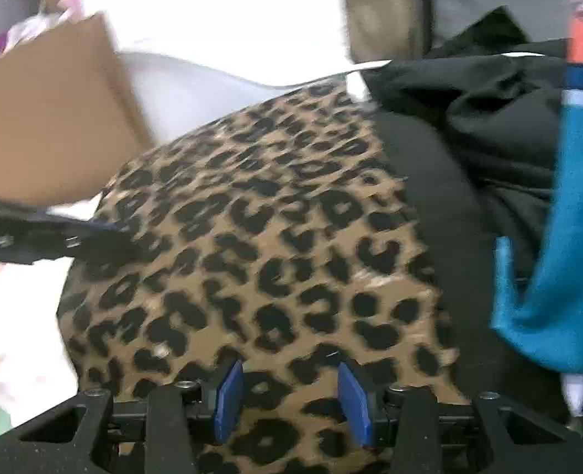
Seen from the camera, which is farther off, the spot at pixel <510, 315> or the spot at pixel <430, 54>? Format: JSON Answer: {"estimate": "spot at pixel <430, 54>"}
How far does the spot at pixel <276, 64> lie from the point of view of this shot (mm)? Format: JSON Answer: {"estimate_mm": 352}
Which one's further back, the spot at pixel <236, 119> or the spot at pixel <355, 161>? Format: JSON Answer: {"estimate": "spot at pixel <236, 119>"}
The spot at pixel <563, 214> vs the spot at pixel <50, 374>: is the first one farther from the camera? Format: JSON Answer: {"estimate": false}
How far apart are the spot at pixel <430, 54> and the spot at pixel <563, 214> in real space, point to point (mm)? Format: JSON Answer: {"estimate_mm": 362}
